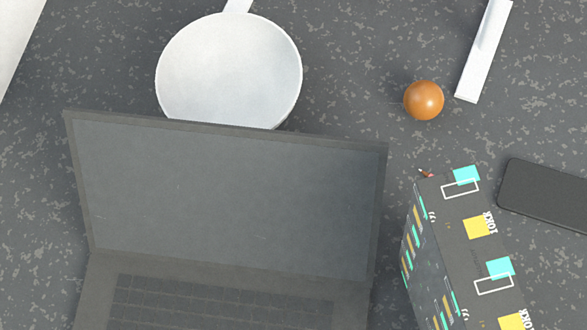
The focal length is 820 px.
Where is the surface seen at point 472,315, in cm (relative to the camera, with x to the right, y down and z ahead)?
(15.1, 12.7, 69.8)

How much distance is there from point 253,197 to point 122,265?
20.8cm

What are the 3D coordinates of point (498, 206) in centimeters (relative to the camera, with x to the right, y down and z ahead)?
(25.3, 5.1, 101.4)

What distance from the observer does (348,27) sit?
44.33 inches

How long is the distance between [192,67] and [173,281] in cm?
28.9

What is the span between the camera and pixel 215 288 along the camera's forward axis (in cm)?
98.7

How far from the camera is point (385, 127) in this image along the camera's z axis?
3.500 ft

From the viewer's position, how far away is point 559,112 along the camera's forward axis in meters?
1.06

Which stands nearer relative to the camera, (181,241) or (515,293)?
(515,293)

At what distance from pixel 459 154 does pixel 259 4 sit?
0.35 metres

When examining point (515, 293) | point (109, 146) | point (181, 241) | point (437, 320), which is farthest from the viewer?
point (181, 241)

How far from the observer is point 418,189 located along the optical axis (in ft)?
2.44

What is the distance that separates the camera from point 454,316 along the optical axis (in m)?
0.73

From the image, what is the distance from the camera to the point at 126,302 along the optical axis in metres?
0.99

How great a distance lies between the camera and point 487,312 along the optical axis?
69.8 centimetres

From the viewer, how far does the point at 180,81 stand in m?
1.08

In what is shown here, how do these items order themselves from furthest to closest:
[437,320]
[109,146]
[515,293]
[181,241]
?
[181,241], [109,146], [437,320], [515,293]

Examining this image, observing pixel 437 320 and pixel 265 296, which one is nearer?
pixel 437 320

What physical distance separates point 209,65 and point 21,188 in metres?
0.29

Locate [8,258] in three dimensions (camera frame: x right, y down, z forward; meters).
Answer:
(-0.357, 0.117, 1.031)

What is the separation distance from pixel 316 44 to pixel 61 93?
352mm

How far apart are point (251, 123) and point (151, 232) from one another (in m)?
0.20
